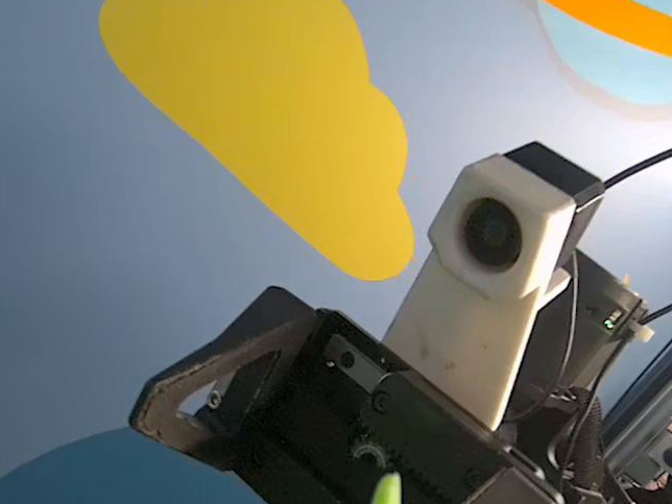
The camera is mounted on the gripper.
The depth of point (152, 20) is 64.8 cm.
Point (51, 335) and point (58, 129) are 18.8 cm apart.
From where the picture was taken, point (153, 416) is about 21.6 cm away.
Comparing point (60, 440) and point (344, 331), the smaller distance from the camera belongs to point (344, 331).
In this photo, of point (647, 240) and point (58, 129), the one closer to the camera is point (58, 129).
